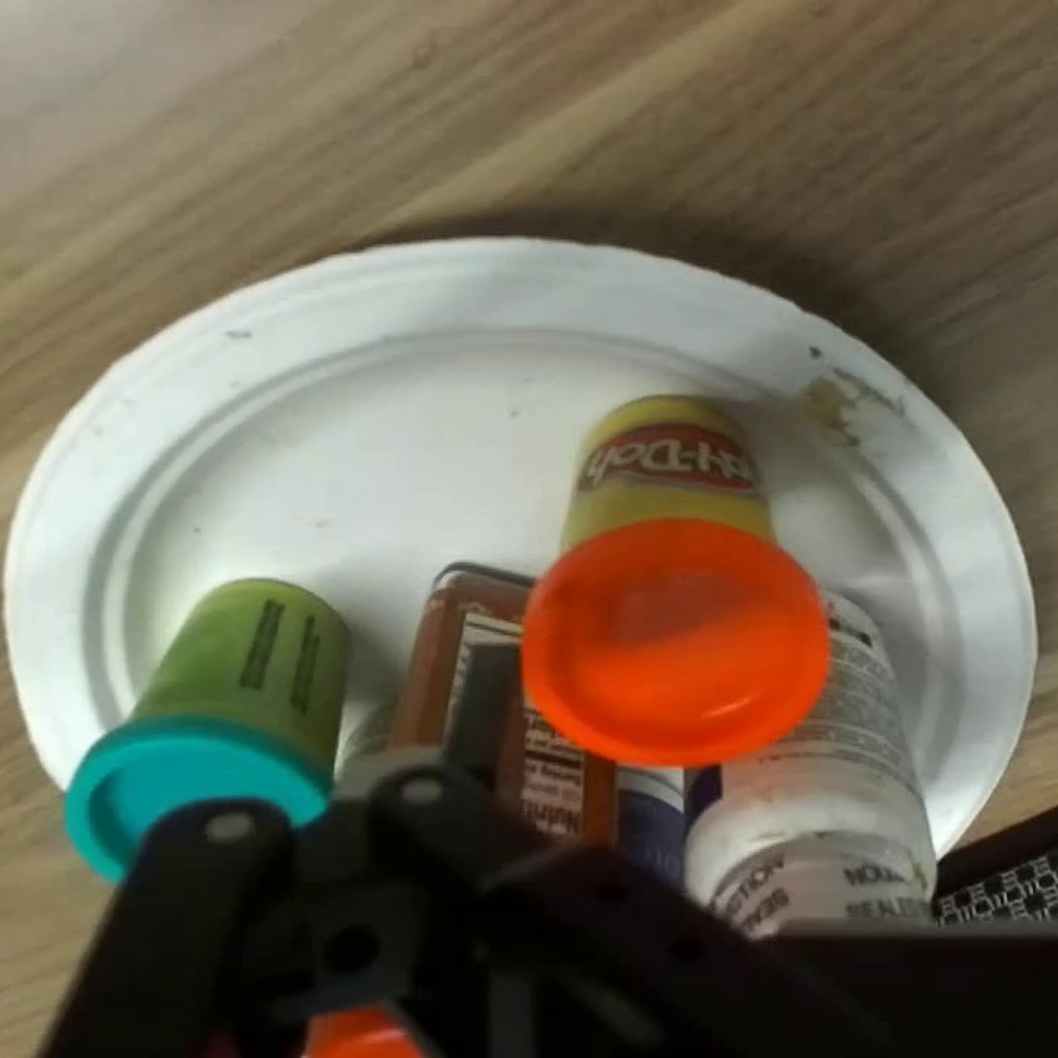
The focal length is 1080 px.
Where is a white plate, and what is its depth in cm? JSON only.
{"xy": [322, 443], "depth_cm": 21.7}
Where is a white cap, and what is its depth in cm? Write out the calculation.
Pixel: (832, 876)
Endpoints: (715, 891), (915, 874)
Apparent size = √((915 − 715)² + (891 − 874)²) = 201 px
Real size ≈ 3.4 cm
Distance from the camera = focal length × real size / apparent size = 1080 × 3.4 / 201 = 18.3 cm
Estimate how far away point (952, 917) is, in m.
0.273
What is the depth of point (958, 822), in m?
0.255
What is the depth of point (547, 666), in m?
0.177
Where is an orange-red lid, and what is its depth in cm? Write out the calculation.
Pixel: (675, 626)
Endpoints: (522, 642), (828, 642)
Apparent size = 828 − 522 = 306 px
Real size ≈ 5.0 cm
Distance from the camera = focal length × real size / apparent size = 1080 × 5.0 / 306 = 17.6 cm
